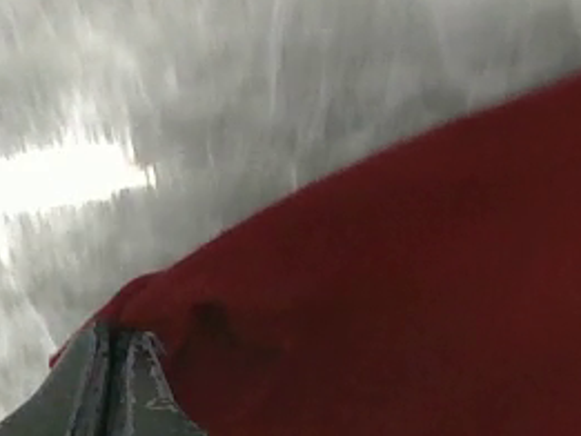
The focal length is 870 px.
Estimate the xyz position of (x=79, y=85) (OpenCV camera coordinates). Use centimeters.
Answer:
(-4.5, -2.8, 18.1)

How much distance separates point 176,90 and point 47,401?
9.4 cm

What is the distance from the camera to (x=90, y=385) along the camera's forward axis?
0.11 m

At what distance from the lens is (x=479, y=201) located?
0.19 meters

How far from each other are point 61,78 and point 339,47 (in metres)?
0.06

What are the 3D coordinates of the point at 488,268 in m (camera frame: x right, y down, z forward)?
(0.040, 0.011, 0.189)

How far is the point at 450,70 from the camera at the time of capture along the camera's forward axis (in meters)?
0.19

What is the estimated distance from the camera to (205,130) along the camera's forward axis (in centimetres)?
18.5

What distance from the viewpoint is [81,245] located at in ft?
0.60

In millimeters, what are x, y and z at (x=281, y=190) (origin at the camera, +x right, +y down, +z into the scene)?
(-2, -6, 188)

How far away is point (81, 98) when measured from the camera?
0.596ft

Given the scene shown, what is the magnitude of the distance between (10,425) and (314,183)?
102mm

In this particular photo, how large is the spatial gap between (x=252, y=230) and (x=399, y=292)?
3.3 cm

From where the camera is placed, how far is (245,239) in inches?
7.16

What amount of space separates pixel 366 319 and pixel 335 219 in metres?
0.02

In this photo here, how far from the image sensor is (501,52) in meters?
0.19

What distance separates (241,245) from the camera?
18.2 cm
